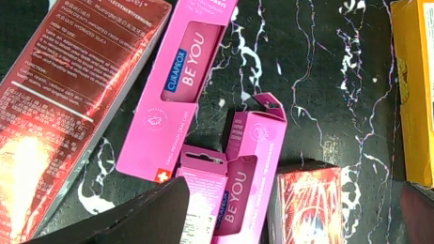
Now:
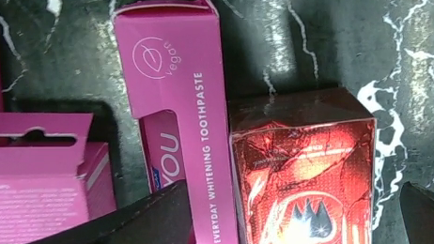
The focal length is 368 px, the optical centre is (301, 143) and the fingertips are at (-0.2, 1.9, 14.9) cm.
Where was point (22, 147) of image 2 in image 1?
[199, 160]
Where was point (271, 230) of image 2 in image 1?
[294, 226]
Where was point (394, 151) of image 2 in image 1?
[355, 207]
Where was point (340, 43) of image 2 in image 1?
[336, 145]
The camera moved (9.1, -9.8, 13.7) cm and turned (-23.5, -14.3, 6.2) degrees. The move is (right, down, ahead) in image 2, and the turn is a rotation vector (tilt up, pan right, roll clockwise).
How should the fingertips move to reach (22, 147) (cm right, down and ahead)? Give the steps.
Same point in image 1: (199, 160)
Lens distortion: small
Corrected for the turn = (199, 160) rotated by (23.5, 14.3, -6.2) degrees = (285, 11)
Shift in x = 285 - 22 = 263 px
Pixels from centre = 285 - 301 = -16 px
Depth = (focal length * move right - pixels from centre * move ahead) / shift = (368 * 9.1 - (-16) * 13.7) / 263 = (3348.8 - (-219.2)) / 263 = 3568 / 263 = 13.6 cm
Right of the camera ~ -10.5 cm
Down from the camera ~ 0.2 cm
From the fingertips = (right, down, depth) - fingertips = (-10.5, 0.2, 13.6) - (-0.2, 1.9, 14.9) = (-10.3, -1.7, -1.3) cm
Would closing now pinch that exact spot? no
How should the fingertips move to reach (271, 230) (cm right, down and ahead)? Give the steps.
Same point in image 1: (294, 226)
Lens distortion: small
Corrected for the turn = (294, 226) rotated by (23.5, 14.3, -6.2) degrees = (389, 68)
Shift in y = 68 - 230 = -162 px
Pixels from centre = 68 - 143 = -75 px
Depth = (focal length * move down - pixels from centre * move ahead) / shift = (368 * (-9.8) - (-75) * 13.7) / (-162) = (-3606.4 - (-1027.5)) / (-162) = -2578.9 / (-162) = 15.9 cm
Right of the camera = (x - centre x) * depth / focal length = (271 - 301) * 15.9 / 368 = -1.3 cm
Down from the camera = (y - centre y) * depth / focal length = (230 - 143) * 15.9 / 368 = 3.8 cm
From the fingertips = (right, down, depth) - fingertips = (-1.3, 3.8, 15.9) - (-0.2, 1.9, 14.9) = (-1.1, 1.9, 1.0) cm
Would closing now pinch that exact spot? no
